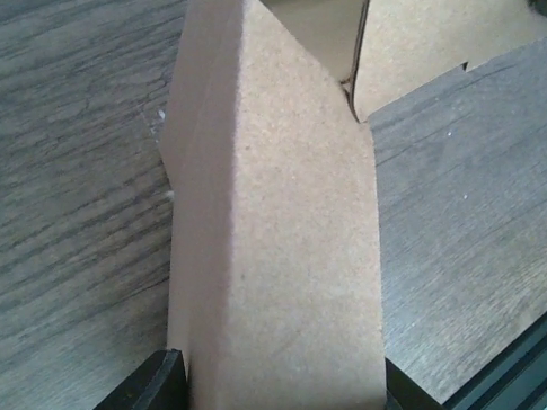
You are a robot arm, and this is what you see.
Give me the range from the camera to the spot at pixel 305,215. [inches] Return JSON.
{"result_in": 3.0}
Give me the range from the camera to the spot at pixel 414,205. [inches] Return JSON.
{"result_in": 12.6}
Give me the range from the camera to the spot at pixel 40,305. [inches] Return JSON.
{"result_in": 8.7}
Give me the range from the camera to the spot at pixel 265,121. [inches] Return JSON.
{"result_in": 3.1}
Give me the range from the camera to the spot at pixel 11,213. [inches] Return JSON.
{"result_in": 8.6}
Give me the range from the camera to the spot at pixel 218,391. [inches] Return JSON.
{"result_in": 2.5}
